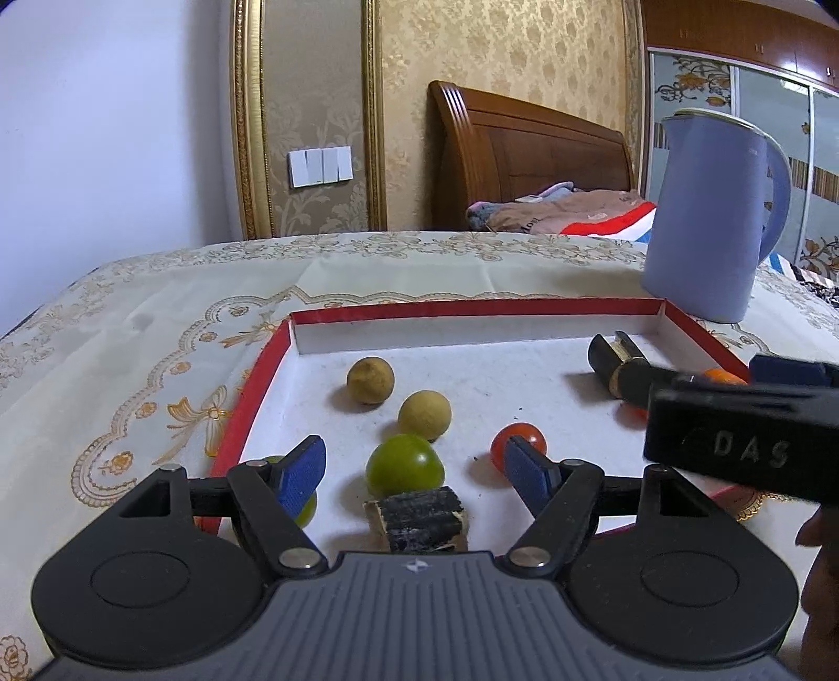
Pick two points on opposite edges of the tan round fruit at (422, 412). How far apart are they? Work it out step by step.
Actual size ~ 2.7 cm
Edges: (402, 405), (450, 422)
Apparent size = sqrt((450 - 402)**2 + (422 - 405)**2) = 51 px
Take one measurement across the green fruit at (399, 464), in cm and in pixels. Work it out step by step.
Actual size ~ 3.3 cm
Edges: (365, 471), (438, 457)
Apparent size = sqrt((438 - 365)**2 + (471 - 457)**2) = 74 px
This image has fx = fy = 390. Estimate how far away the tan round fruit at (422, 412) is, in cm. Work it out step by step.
Depth = focal length * actual size / apparent size = 390 * 2.7 / 51 = 20.6 cm
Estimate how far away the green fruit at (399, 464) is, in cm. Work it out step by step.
Depth = focal length * actual size / apparent size = 390 * 3.3 / 74 = 17.4 cm
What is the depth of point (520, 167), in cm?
130.7
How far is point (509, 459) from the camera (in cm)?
13.1
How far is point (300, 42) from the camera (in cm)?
69.1
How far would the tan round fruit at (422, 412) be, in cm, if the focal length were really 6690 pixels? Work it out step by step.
Depth = focal length * actual size / apparent size = 6690 * 2.7 / 51 = 354.2 cm
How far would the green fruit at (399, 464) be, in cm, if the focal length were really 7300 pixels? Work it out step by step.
Depth = focal length * actual size / apparent size = 7300 * 3.3 / 74 = 325.5 cm
